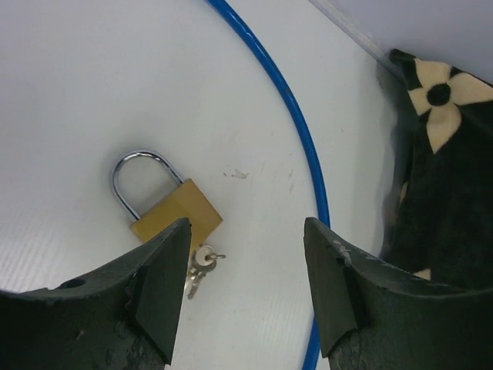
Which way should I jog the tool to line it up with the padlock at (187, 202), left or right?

left

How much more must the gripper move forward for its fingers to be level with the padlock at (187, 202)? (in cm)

7.5

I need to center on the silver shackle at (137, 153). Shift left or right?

left

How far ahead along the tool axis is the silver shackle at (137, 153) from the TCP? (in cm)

10.6

